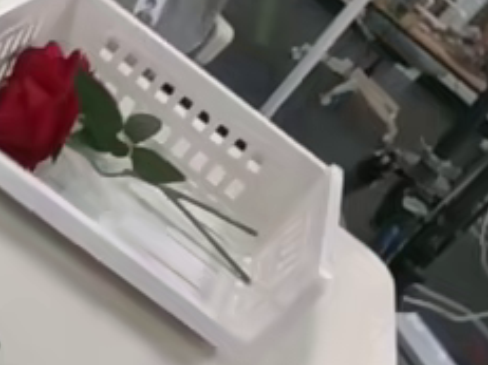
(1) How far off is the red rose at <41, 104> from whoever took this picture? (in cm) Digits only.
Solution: 71.3
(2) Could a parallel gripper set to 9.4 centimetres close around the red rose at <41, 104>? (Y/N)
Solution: Y
